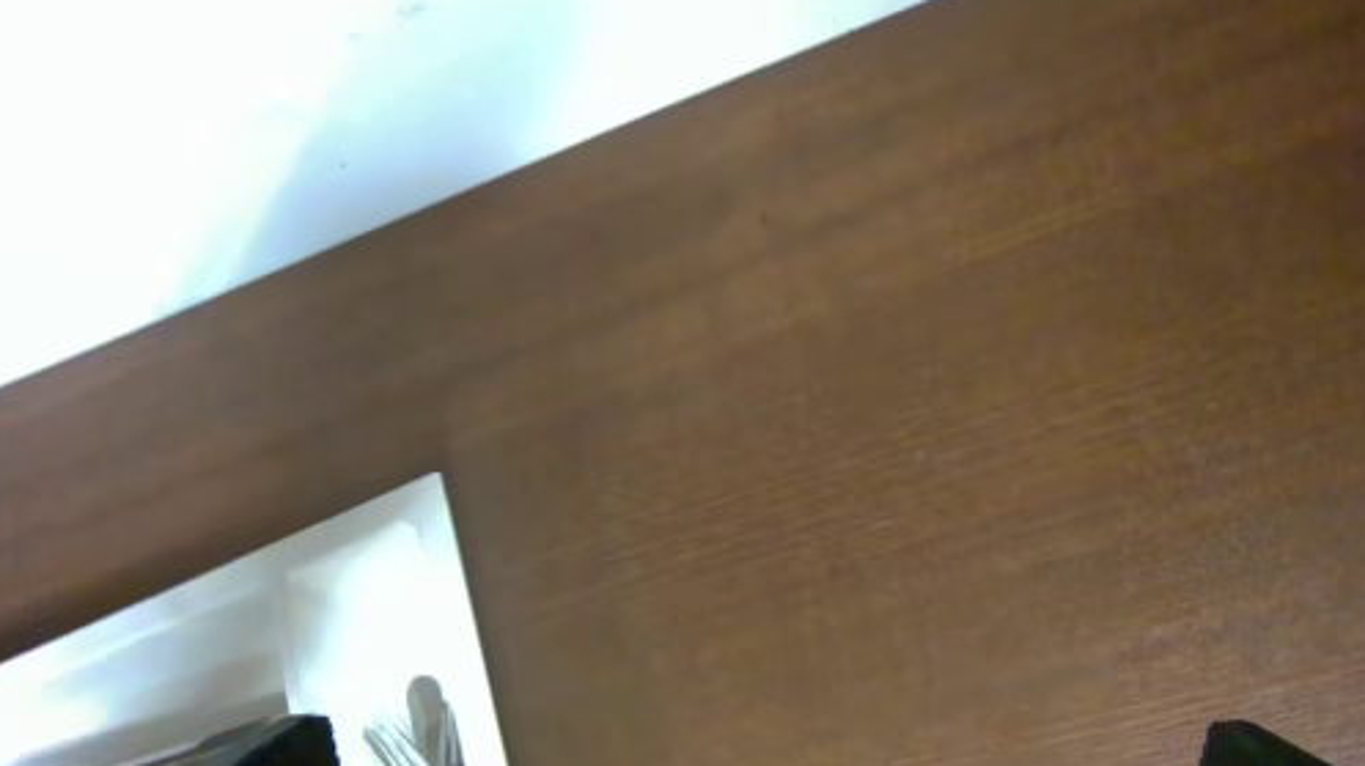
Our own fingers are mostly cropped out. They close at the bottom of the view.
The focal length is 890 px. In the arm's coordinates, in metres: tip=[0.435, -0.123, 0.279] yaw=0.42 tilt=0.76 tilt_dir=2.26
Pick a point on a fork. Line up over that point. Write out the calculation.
Fork: at (396, 753)
Where the gripper would land: (935, 725)
Error right in the image ≈ -0.246 m
Error up in the image ≈ -0.015 m
Image right, in the arm's axes = (cos(yaw), sin(yaw)) = (cos(0.42), sin(0.42)) = (0.913, 0.408)
Image up, in the arm's axes = (-sin(yaw), cos(yaw)) = (-0.408, 0.913)
Move = error right × image right + error up × image up = -0.246 × (0.913, 0.408) + (-0.015) × (-0.408, 0.913) = (-0.218, -0.114) m
Target = tip + move = (0.435, -0.123) + (-0.218, -0.114) = (0.217, -0.237) m
Length of the move = √((-0.218)² + (-0.114)²) = 0.246 m
Already lined up (within 0.02 m)? 0.246 ≥ 0.02, so no
